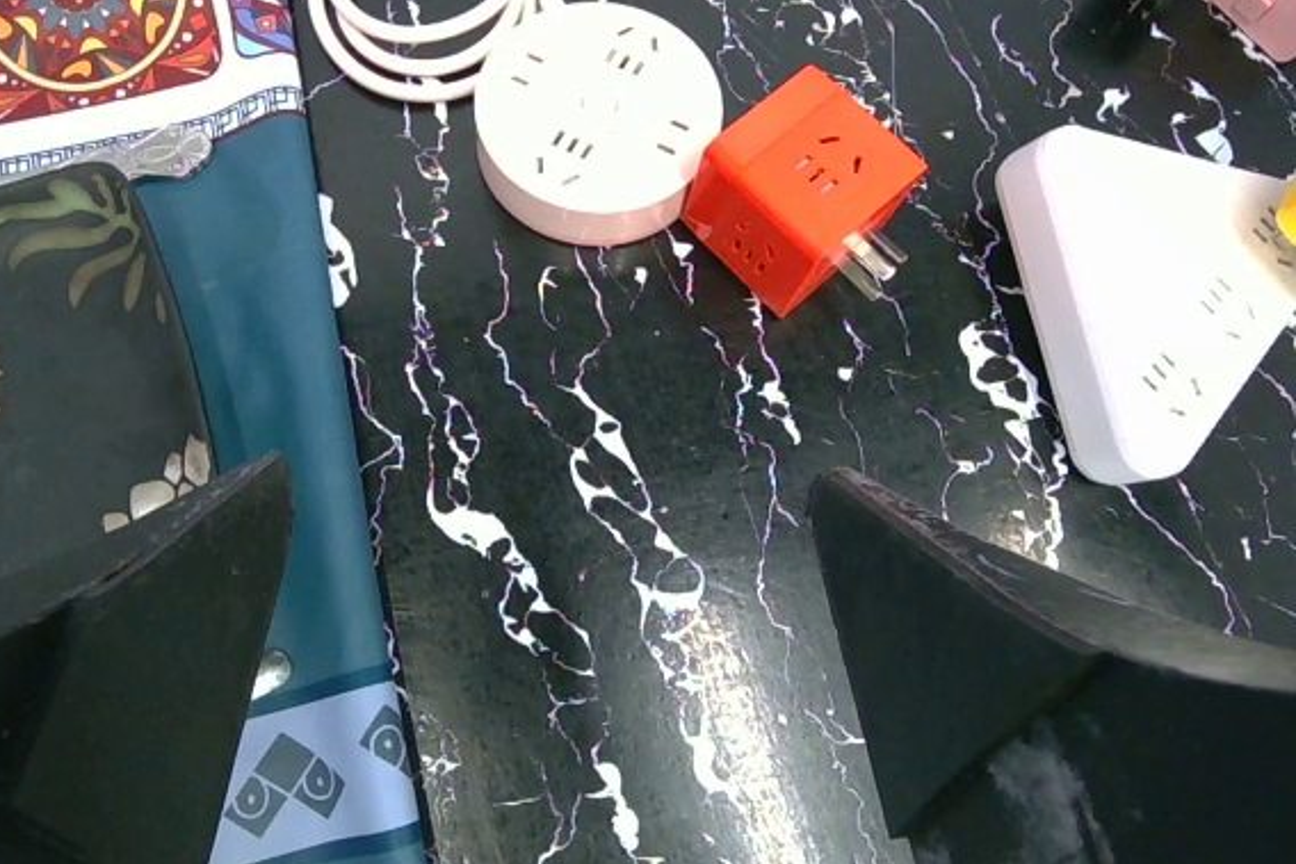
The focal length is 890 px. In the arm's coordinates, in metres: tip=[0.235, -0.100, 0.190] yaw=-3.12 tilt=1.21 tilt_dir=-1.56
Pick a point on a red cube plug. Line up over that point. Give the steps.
Red cube plug: pixel (797, 185)
Where the gripper would land: (547, 586)
Gap right in the image ≈ 0.085 m
Gap up in the image ≈ 0.132 m
Image right, in the arm's axes = (cos(yaw), sin(yaw)) = (cos(-3.12), sin(-3.12)) = (-1.000, -0.022)
Image up, in the arm's axes = (-sin(yaw), cos(yaw)) = (0.022, -1.000)
Move = gap right · image right + gap up · image up = 0.085 · (-1.000, -0.022) + 0.132 · (0.022, -1.000) = (-0.082, -0.134) m
Target = tip + move = (0.235, -0.100) + (-0.082, -0.134) = (0.153, -0.234) m
Length of the move = √((-0.082)² + (-0.134)²) = 0.157 m
Lined up to begin with (within 0.02 m)? 0.157 ≥ 0.02, so no
